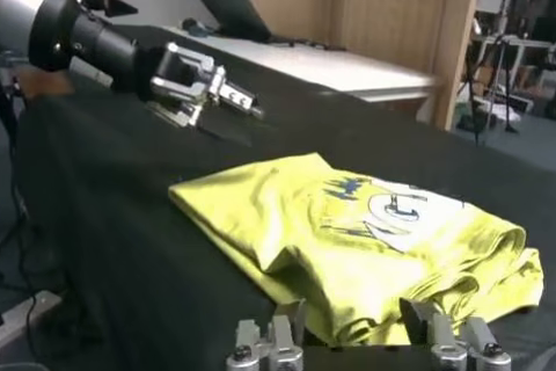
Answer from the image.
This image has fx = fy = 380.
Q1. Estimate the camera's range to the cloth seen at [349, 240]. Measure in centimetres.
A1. 29.4

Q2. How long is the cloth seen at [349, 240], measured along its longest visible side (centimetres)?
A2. 30.1

